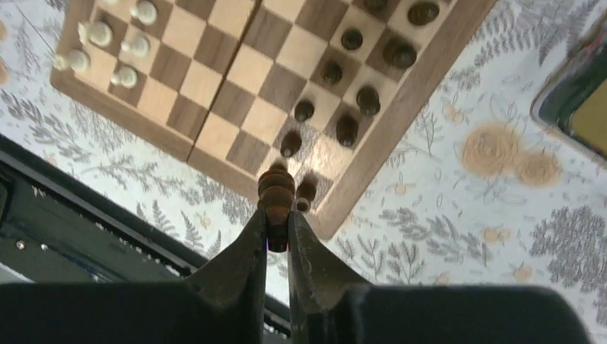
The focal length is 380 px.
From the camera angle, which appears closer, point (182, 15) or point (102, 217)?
point (182, 15)

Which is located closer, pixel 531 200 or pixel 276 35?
pixel 276 35

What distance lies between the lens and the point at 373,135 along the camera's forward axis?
0.982 ft

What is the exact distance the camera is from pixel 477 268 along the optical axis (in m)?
0.35

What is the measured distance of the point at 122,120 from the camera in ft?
1.05

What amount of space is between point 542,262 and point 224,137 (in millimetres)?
297

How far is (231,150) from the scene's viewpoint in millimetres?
317

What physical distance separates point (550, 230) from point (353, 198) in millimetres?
172

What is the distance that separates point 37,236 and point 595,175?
54.3 centimetres

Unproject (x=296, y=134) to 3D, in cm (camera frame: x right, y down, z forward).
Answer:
(-0.6, -3.1, 30.5)

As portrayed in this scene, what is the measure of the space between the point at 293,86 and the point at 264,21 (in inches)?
2.09

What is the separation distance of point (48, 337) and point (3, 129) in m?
0.45

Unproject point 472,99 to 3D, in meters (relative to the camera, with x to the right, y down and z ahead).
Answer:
(0.133, -0.057, 0.306)

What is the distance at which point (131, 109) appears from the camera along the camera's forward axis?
0.32m

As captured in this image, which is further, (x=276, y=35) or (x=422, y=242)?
(x=422, y=242)

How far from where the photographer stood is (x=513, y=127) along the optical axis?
309 millimetres

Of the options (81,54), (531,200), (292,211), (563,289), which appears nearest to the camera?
(292,211)

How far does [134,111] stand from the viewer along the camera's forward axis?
31.7 cm

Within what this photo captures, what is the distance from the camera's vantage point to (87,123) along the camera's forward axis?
35.4 cm

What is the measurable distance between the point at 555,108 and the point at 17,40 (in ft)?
1.49

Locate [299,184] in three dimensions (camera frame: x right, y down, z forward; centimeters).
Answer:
(-0.4, 1.1, 32.0)

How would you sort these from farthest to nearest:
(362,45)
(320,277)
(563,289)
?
(563,289) → (362,45) → (320,277)

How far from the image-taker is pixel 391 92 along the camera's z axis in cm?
28.7
